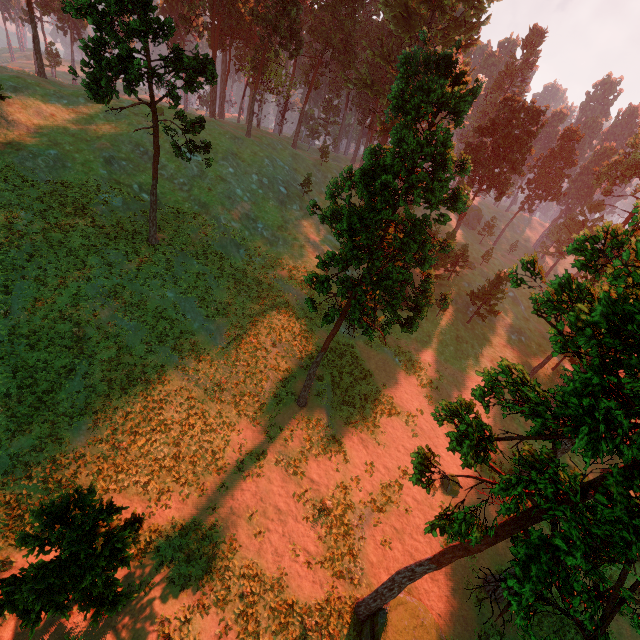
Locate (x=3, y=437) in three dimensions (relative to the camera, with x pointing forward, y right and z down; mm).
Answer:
(18047, -17849, 6627)

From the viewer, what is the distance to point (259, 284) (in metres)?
35.0

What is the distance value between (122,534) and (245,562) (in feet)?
30.1

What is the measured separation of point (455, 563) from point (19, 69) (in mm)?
88800

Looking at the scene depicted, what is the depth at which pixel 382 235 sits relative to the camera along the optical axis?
18016mm

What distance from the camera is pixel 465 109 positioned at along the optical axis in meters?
13.2

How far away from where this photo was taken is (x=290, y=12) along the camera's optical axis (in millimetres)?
40562

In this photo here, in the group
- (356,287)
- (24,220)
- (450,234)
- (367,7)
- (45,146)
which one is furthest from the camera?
(367,7)

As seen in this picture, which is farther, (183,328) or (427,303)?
(183,328)

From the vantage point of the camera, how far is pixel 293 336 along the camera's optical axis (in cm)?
3180

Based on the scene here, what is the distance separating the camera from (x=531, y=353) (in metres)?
46.6

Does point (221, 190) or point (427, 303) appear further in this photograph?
point (221, 190)

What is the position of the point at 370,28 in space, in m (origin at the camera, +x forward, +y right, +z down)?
(62.22, 9.82, -56.68)

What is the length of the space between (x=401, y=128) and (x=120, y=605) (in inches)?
937

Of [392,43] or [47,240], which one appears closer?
[47,240]

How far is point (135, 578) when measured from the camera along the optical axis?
16453 mm

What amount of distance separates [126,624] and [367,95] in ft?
255

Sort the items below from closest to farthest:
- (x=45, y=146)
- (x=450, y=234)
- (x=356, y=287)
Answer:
(x=356, y=287), (x=45, y=146), (x=450, y=234)

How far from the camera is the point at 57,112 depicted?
1391 inches

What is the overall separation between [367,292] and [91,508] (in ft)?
61.4

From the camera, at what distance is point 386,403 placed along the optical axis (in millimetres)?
30750

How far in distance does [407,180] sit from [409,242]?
2865mm

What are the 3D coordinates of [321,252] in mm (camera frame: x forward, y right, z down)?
(42375, 199, -8938)
